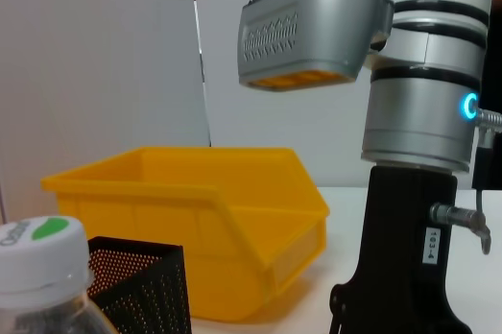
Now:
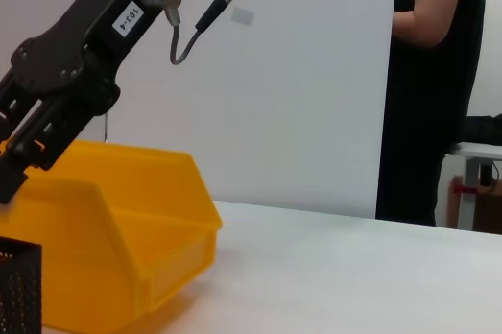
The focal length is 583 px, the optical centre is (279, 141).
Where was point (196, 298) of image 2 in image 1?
[314, 282]
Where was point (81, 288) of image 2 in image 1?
[213, 280]
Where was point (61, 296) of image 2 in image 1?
[197, 288]
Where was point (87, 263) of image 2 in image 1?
[216, 258]
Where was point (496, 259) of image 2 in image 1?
out of view
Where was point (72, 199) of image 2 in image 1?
[196, 202]
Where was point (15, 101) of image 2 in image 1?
moved
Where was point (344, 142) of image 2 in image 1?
hidden
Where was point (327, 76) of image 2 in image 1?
hidden
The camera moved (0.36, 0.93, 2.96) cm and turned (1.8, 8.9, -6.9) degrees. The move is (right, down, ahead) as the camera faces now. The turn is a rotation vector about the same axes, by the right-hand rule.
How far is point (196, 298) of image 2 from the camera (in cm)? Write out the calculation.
Match in image 1: (314, 282)
Lens distortion: small
Without the rotation = (314, 282) rotated by (-1.8, -8.9, 6.9) degrees = (205, 300)
Shift in x = 205 - 196 = 9 px, too small to triangulate
Estimated depth ~ 51.4 cm
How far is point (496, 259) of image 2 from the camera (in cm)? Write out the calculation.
Match in image 1: out of view, so can't triangulate
Estimated depth ~ 66.5 cm
